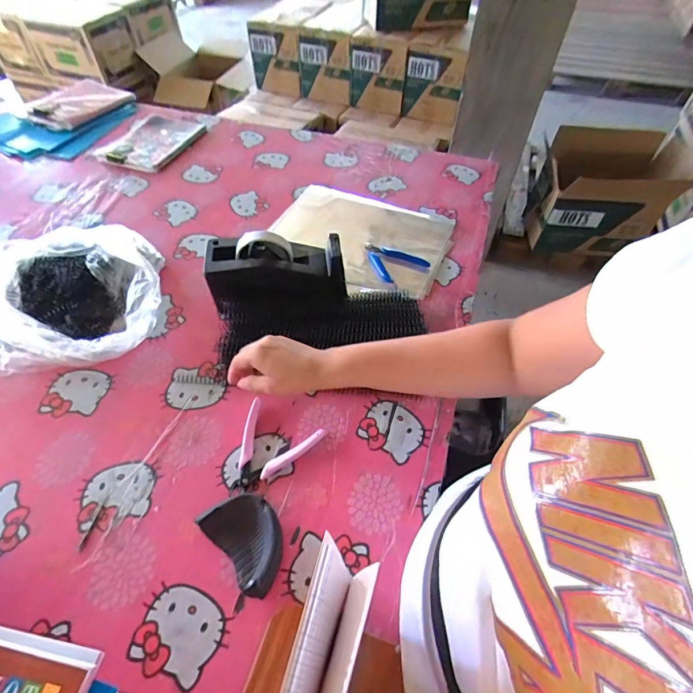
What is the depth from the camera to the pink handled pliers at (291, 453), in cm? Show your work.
Edges: (231, 491), (325, 431)
Actual span parallel to the image plane ≈ 13.7 cm
Span in pixels = √((325 - 231)² + (491 - 431)²) = 112 px
Focal length ≈ 410 px
Distance = focal length × actual span / span in pixels = 410 × 13.7 / 112 = 50.2 cm
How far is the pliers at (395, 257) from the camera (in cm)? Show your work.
Edges: (364, 248), (430, 266)
Actual span parallel to the image plane ≈ 12.0 cm
Span in pixels = √((430 - 364)² + (266 - 248)²) = 68 px
Distance = focal length × actual span / span in pixels = 410 × 12.0 / 68 = 72.4 cm
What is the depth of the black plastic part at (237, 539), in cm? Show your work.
Edges: (207, 511), (264, 598)
Actual span parallel to the image plane ≈ 11.1 cm
Span in pixels = √((264 - 207)² + (598 - 511)²) = 104 px
Distance = focal length × actual span / span in pixels = 410 × 11.1 / 104 = 43.8 cm
